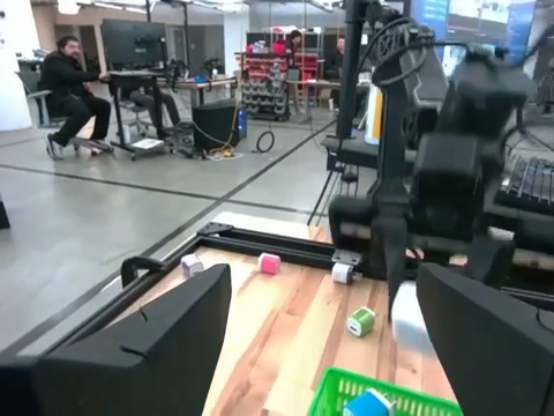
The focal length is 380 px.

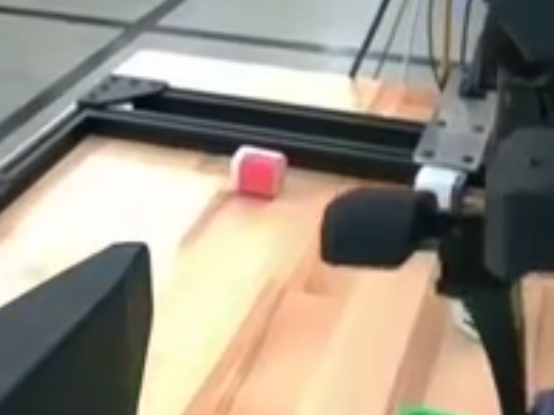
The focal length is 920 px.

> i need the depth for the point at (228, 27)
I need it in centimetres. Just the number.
335
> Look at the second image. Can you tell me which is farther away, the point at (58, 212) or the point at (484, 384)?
point at (58, 212)
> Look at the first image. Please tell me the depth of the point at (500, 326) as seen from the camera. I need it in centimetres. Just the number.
7
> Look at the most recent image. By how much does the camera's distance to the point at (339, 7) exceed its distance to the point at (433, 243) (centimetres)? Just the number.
312
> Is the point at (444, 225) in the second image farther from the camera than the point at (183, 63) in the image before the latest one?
No.
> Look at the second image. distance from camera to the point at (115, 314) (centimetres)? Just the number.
9
